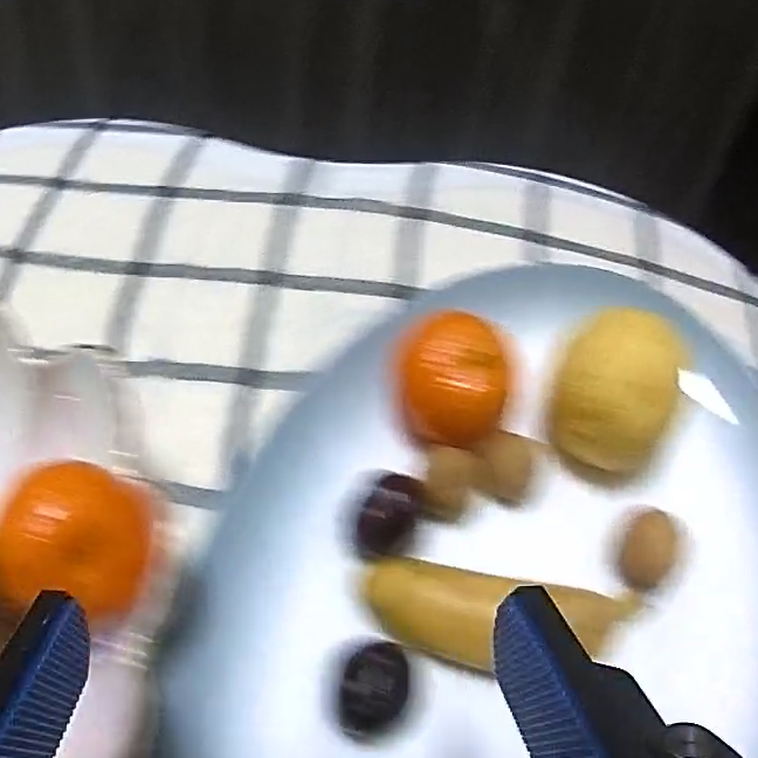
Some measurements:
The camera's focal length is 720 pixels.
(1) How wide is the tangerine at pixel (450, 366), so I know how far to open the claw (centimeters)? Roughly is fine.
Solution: 4
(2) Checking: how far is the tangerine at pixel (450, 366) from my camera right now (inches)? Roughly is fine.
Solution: 9
